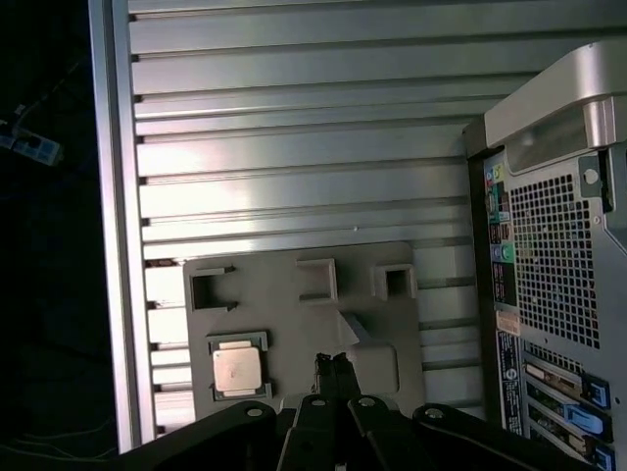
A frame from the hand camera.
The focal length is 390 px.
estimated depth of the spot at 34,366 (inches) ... 46
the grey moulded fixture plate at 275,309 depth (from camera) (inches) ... 14
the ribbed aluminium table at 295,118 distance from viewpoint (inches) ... 15
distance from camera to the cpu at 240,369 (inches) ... 14
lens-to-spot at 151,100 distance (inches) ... 15
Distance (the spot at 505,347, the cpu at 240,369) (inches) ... 10
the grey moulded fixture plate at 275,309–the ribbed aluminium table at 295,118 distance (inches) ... 7
